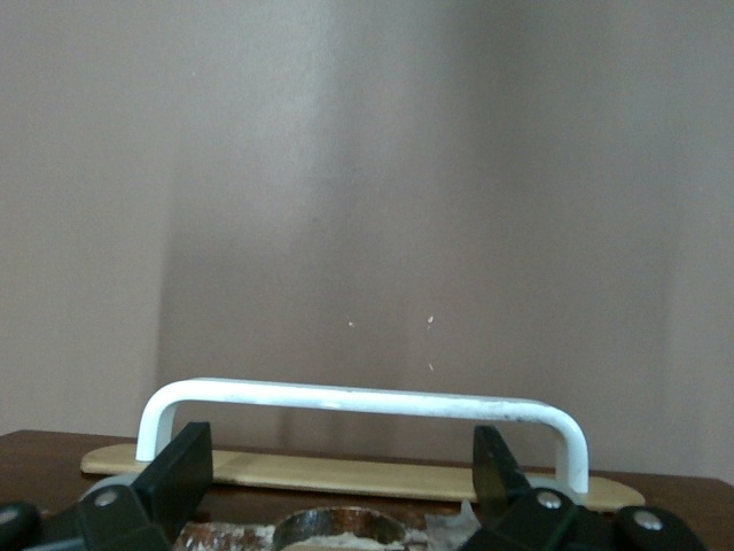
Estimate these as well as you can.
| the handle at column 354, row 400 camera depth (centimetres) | 16.3 |
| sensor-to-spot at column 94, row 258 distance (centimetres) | 31.5 |
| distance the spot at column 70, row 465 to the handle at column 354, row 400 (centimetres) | 12.4 |
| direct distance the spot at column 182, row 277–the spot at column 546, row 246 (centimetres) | 25.5 |
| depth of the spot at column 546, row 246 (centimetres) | 30.7 |
